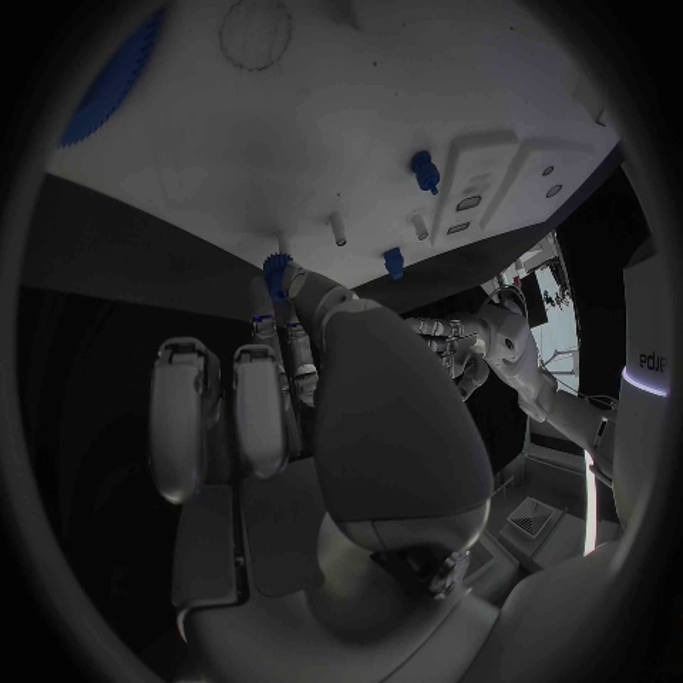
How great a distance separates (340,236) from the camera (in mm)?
123

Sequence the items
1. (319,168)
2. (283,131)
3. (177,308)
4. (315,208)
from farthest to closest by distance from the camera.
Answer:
1. (177,308)
2. (315,208)
3. (319,168)
4. (283,131)

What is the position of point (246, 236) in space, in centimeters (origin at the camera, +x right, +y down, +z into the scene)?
(-6.1, -5.6, 11.3)

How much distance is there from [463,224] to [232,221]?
0.202 meters

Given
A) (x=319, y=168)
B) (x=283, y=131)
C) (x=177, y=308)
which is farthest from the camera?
(x=177, y=308)

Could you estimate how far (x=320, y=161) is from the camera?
0.082 m

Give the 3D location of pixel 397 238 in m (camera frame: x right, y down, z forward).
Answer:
(0.061, -0.082, 0.176)

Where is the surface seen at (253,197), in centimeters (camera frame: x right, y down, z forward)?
(-4.6, -6.3, 8.8)

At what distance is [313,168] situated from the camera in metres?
0.085

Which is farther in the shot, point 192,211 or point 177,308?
point 177,308

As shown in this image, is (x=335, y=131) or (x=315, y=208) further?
(x=315, y=208)

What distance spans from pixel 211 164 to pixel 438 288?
0.491m

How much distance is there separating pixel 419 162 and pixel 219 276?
165 millimetres

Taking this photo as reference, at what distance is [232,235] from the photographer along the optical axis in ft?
0.349

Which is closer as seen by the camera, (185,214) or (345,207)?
(185,214)

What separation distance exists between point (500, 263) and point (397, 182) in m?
0.440

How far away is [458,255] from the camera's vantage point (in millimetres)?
260

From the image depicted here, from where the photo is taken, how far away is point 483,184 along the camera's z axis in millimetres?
102

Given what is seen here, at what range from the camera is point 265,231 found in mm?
116

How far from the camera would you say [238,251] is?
0.401 ft

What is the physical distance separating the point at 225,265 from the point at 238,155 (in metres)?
0.084

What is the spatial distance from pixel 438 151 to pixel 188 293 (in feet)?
0.711

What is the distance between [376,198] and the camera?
4.68 inches
